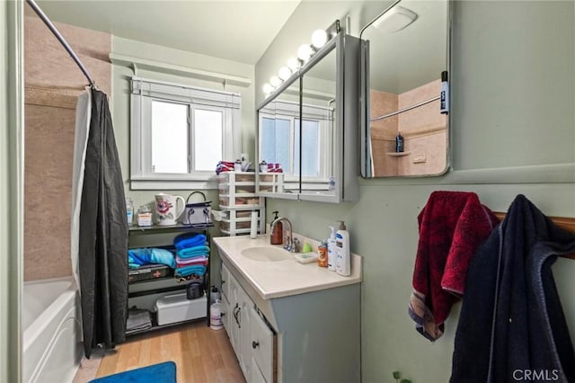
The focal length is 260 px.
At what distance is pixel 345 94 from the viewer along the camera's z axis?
123cm

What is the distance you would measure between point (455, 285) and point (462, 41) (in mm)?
744

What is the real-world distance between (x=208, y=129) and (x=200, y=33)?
2.67 feet

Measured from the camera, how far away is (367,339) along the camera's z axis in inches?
47.3

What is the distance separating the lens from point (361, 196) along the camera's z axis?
1.24 meters

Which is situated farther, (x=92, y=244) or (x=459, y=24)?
(x=92, y=244)

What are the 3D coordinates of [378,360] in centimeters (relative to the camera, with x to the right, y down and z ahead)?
(41, 75, 114)

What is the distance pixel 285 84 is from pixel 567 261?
1.65 meters

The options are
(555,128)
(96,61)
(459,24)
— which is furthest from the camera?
(96,61)

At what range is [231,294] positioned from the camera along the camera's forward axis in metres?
1.76

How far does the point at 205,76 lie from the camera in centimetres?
249

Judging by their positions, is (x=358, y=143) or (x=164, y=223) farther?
(x=164, y=223)

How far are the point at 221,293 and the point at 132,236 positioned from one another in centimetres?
93

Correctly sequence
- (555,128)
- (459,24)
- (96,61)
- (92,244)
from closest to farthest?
(555,128)
(459,24)
(92,244)
(96,61)

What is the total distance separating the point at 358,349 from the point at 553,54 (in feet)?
4.22

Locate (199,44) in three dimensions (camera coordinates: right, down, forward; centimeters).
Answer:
(-80, -133, 233)

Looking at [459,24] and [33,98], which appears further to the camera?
[33,98]

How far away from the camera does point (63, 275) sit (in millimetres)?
2076

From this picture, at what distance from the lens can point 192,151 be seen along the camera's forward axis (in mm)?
2473

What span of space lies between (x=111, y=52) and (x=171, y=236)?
1671 mm

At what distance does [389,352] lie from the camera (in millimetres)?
1090

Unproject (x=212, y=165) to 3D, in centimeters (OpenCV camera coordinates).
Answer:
(-75, -25, 255)

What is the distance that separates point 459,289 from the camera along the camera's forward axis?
0.68 m
